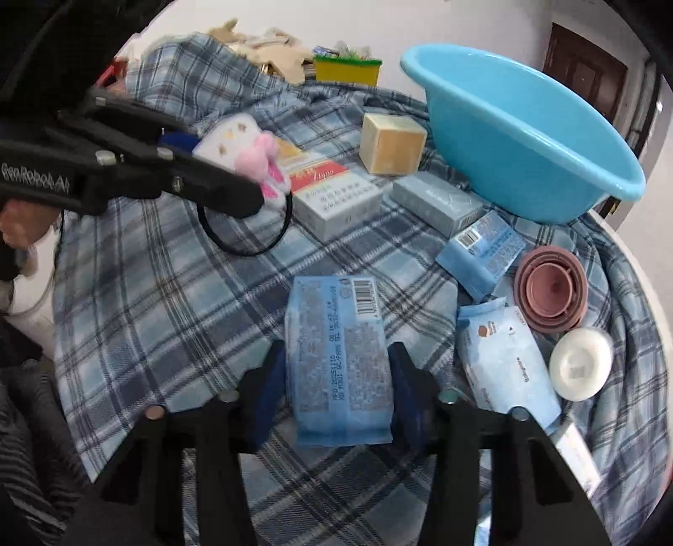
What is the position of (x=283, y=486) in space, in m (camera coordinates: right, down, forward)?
(-0.023, 0.093, 0.088)

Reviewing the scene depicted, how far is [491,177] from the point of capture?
0.189m

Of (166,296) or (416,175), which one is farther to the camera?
(416,175)

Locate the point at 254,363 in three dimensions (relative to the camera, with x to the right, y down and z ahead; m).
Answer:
(-0.042, 0.042, 0.125)

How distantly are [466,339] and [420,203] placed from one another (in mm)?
113

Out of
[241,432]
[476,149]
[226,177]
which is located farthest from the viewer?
[476,149]

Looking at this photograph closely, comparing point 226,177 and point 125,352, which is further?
point 125,352

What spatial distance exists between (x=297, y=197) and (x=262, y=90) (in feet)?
1.335

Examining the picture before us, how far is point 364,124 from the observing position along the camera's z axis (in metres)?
0.220

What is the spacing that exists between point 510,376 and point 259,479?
0.132 metres

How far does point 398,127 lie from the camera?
0.198 meters

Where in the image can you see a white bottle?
(580, 363)

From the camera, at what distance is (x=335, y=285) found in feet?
0.425

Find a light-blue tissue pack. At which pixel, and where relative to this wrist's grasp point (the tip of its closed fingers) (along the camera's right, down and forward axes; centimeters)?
(340,361), offset (0.1, -0.2, -2.2)

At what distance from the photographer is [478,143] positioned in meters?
0.168

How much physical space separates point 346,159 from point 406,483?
0.900 feet

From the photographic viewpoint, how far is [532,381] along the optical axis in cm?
9.9

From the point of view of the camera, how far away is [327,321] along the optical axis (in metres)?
0.118

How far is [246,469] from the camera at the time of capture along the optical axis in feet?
0.299
